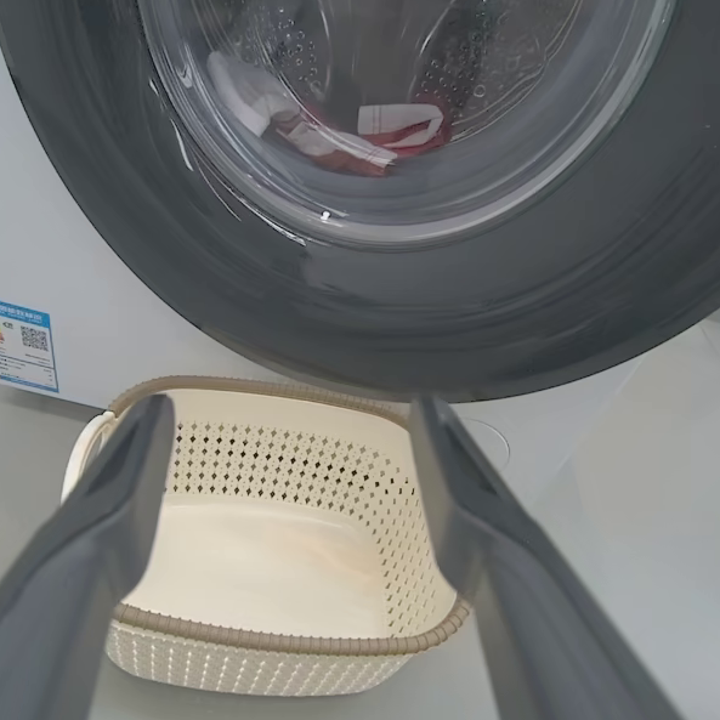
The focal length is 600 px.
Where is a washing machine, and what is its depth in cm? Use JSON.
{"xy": [396, 140], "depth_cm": 45.3}
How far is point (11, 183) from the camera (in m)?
0.449
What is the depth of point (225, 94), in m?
0.430
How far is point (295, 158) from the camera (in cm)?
44.9
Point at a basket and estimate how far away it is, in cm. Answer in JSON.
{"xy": [288, 601], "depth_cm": 49.2}
